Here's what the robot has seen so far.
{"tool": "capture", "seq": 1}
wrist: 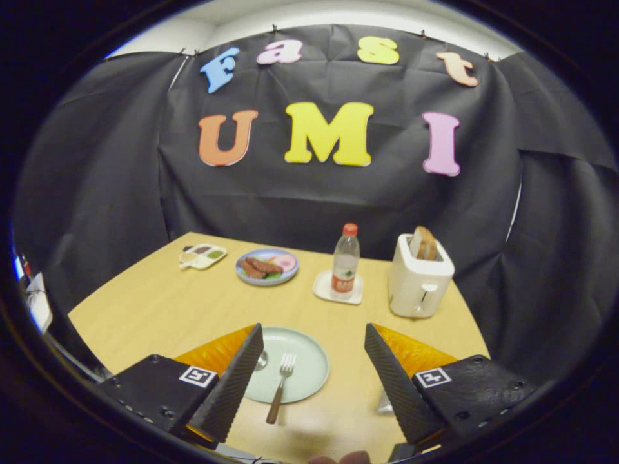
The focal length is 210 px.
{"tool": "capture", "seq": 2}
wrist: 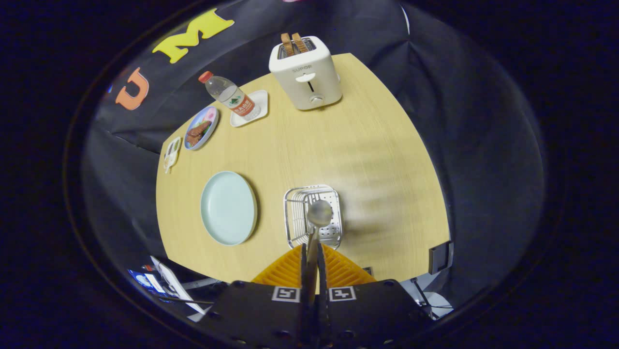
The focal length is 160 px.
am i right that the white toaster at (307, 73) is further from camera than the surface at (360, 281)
Yes.

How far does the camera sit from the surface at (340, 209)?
That's 284mm.

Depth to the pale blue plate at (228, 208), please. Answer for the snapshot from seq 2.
Depth: 345mm.

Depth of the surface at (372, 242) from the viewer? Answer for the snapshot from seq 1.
It's roughly 804mm from the lens.

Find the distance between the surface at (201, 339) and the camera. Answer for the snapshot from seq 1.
The surface at (201, 339) sits about 348mm away.

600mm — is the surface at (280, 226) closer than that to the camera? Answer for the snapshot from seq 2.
Yes.

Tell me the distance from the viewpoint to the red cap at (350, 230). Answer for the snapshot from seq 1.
Maybe 442mm.

